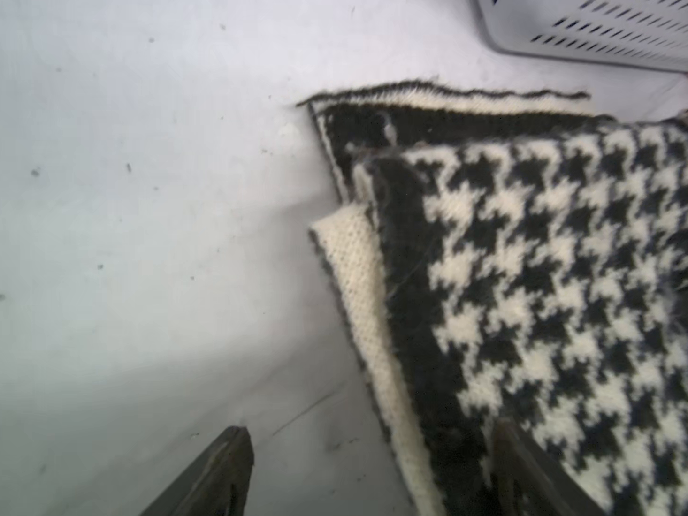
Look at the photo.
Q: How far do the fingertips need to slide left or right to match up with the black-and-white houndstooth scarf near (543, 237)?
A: 7.3 centimeters to the right
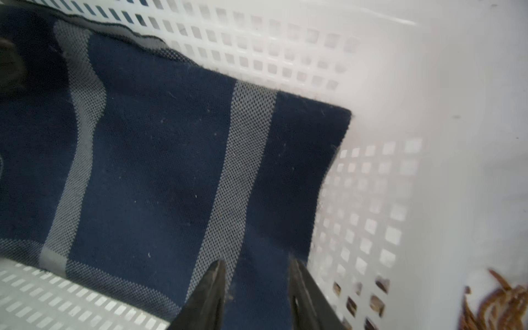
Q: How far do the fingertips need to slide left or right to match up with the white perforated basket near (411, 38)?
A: 6.9 centimeters to the right
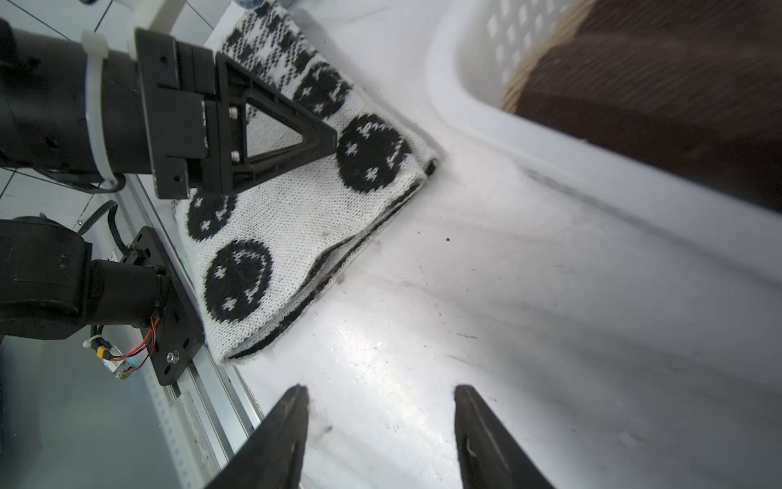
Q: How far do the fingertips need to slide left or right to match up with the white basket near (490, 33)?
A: 5.2 centimeters to the right
